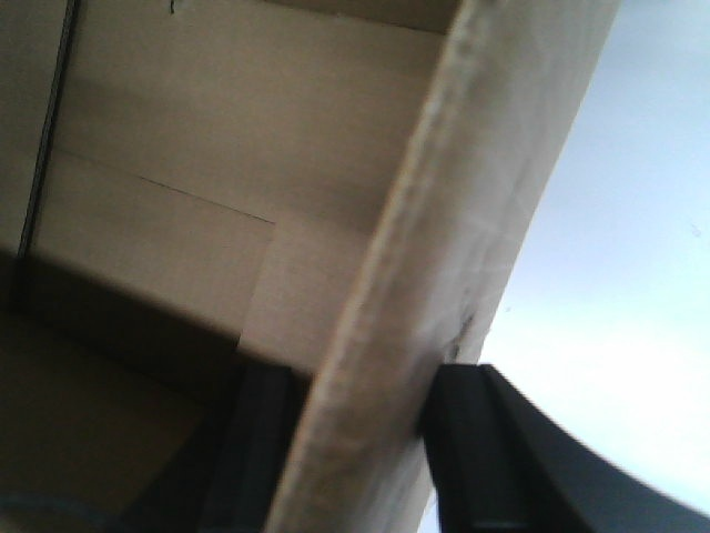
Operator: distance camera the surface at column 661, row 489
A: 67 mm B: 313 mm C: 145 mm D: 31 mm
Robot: B
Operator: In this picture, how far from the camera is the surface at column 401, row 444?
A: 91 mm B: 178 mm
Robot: A
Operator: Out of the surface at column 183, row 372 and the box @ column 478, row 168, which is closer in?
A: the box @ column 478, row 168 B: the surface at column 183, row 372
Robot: A
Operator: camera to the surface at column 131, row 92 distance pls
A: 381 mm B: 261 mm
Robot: A
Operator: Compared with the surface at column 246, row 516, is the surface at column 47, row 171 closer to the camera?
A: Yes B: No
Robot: B
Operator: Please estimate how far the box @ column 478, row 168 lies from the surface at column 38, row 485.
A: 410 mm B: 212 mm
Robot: B
